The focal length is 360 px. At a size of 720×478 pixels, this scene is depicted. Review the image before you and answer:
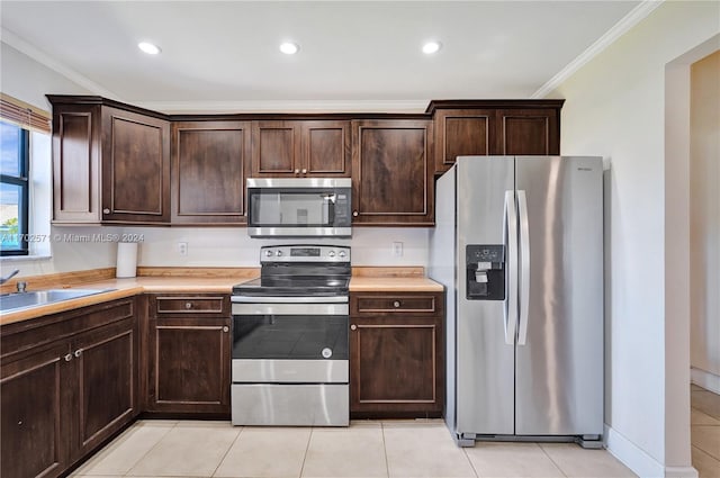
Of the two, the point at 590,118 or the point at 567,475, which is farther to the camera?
the point at 590,118

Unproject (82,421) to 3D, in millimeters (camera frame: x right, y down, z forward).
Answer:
(-1462, 961, 1884)

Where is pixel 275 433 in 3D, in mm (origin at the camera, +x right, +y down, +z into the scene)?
(-545, 1249, 2293)

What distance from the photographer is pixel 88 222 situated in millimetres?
2445

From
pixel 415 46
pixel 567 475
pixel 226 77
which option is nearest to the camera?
pixel 567 475

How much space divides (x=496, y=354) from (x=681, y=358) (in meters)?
0.85

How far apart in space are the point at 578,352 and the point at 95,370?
9.06 feet

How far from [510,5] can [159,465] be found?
3.08 meters

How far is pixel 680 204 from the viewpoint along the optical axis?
5.71 feet

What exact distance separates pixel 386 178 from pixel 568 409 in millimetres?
1920

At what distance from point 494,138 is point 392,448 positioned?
2224mm

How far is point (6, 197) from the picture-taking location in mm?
2242

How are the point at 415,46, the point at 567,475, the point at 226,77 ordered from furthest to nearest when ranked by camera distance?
the point at 226,77 > the point at 415,46 > the point at 567,475

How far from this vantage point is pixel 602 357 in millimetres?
2111

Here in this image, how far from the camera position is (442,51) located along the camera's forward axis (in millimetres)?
2273

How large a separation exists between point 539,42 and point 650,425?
2212 mm

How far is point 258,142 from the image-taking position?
2805mm

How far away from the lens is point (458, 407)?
2135 mm

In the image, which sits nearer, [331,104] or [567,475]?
[567,475]

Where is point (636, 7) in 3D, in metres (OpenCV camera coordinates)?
(1.43, -1.20, 1.85)

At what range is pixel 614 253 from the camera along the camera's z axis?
2072mm

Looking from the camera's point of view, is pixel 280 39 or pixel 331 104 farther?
pixel 331 104

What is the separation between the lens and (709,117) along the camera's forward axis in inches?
113
